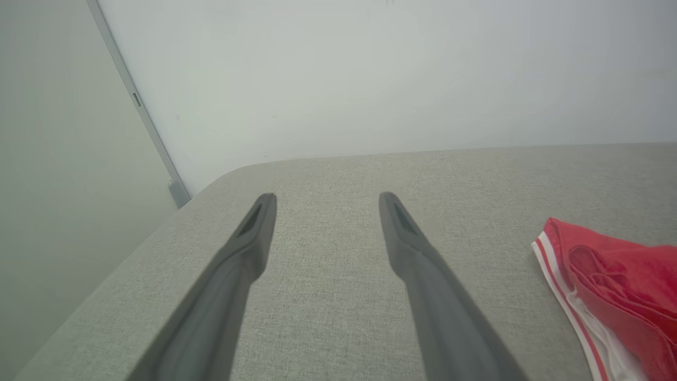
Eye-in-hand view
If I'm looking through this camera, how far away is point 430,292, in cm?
6.5
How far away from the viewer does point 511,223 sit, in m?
0.270
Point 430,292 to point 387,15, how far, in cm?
60.4
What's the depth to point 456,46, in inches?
21.1
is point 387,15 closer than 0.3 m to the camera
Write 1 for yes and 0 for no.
0
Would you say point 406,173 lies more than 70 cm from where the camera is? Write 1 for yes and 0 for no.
0
